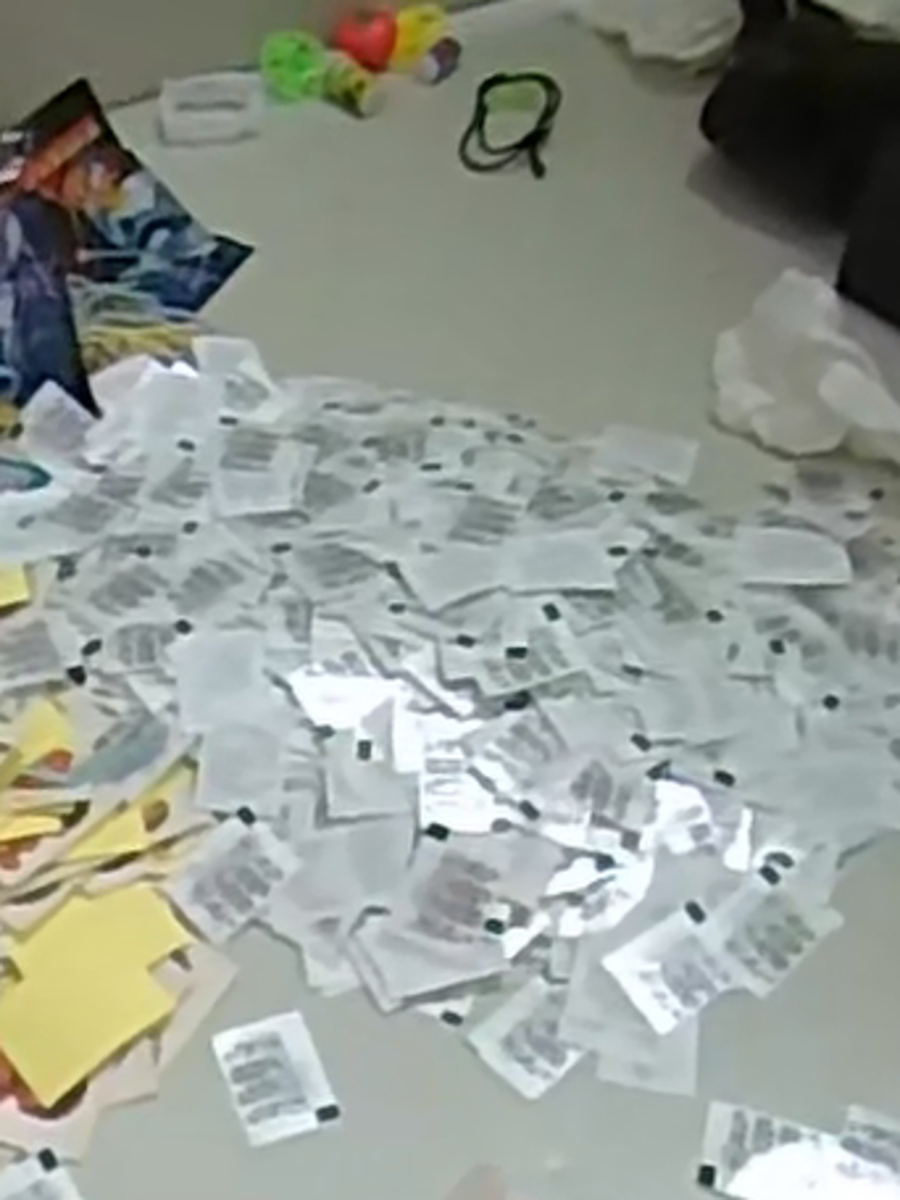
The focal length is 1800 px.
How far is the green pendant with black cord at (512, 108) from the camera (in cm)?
72.7
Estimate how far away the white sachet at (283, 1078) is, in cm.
44.6
